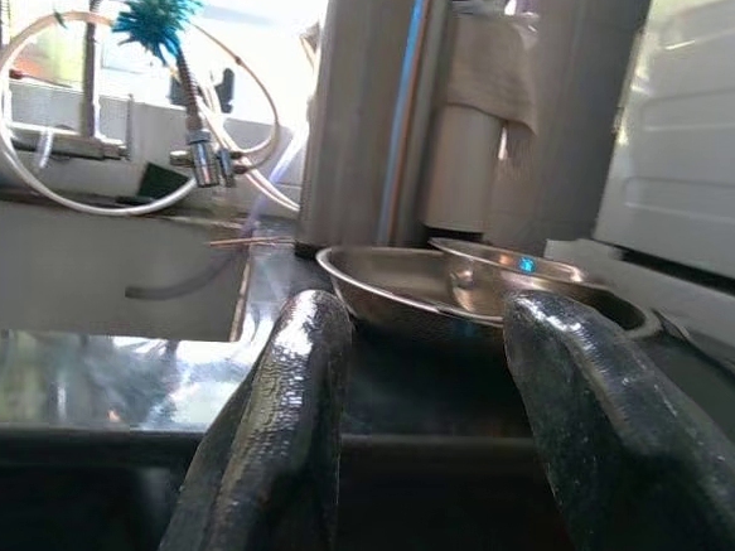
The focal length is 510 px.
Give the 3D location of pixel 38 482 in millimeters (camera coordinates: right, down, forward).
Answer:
(-104, 65, 159)

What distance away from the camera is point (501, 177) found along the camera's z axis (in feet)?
2.102

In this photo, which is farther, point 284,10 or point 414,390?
point 284,10

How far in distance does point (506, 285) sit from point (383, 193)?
16.9cm

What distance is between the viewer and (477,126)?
569 millimetres

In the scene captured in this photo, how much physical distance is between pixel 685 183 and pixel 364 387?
44.4 cm

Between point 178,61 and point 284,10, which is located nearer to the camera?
point 178,61

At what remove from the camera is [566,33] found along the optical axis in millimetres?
717

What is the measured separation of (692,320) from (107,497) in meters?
0.489

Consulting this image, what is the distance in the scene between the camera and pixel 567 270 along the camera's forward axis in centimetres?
35.6

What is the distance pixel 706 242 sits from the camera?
46.2cm

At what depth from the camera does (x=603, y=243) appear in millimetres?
605

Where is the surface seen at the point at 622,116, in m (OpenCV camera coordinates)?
(0.304, -0.191, 0.594)

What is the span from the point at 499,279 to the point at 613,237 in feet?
1.141

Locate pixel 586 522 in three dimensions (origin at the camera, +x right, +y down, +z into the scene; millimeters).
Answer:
(30, 34, 69)

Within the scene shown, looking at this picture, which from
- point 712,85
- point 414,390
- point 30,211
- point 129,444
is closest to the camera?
point 129,444

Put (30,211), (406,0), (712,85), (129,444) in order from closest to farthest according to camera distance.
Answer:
(129,444) < (406,0) < (712,85) < (30,211)

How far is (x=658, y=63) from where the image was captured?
0.543 m

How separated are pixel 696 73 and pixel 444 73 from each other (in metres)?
0.265

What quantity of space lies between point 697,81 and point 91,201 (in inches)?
26.61

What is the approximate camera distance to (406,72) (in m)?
0.418

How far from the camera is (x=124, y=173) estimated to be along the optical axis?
639 millimetres

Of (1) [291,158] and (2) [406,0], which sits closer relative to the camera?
(2) [406,0]
